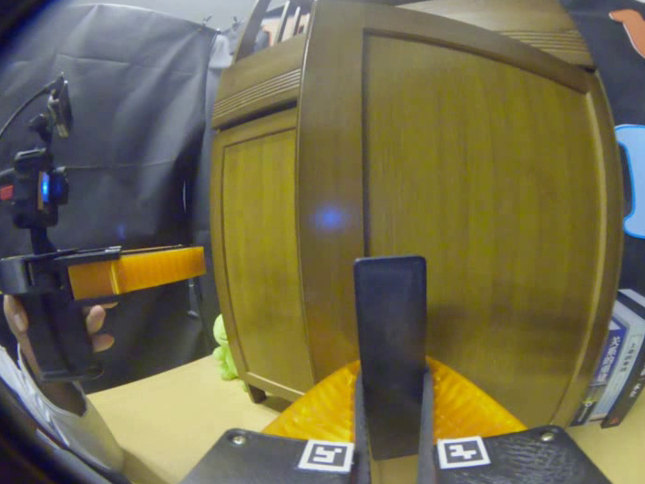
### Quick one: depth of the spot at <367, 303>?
That's 0.115 m.

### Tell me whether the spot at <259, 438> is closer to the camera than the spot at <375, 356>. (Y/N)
Y

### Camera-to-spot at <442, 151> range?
The camera is 0.144 m from the spot at <442, 151>.

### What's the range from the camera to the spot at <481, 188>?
Depth: 0.144 m.

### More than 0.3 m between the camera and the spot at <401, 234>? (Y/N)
N

